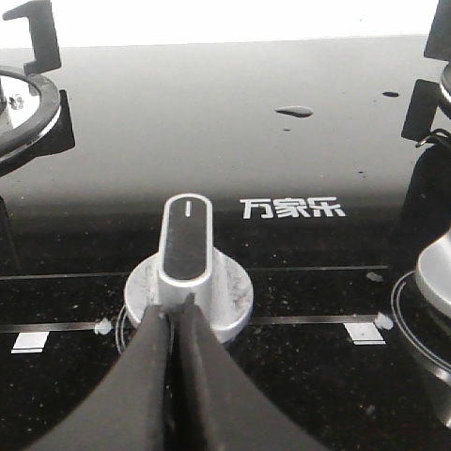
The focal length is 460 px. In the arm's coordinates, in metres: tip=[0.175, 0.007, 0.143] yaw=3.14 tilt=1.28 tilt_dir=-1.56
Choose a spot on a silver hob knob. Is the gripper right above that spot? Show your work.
Silver hob knob: pixel (190, 268)
Spot straight below the gripper: (173, 417)
Gap right in the image ≈ 0.005 m
Gap up in the image ≈ 0.021 m
Image right, in the arm's axes = (cos(yaw), sin(yaw)) = (cos(3.14), sin(3.14)) = (-1.000, 0.002)
Image up, in the arm's axes = (-sin(yaw), cos(yaw)) = (-0.002, -1.000)
Move = gap right · image right + gap up · image up = 0.005 · (-1.000, 0.002) + 0.021 · (-0.002, -1.000) = (-0.005, -0.021) m
Target = tip + move = (0.175, 0.007) + (-0.005, -0.021) = (0.170, -0.014) m
Distance to move = √((-0.005)² + (-0.021)²) = 0.022 m
Lined up (within 0.02 m)? 0.022 ≥ 0.02, so no
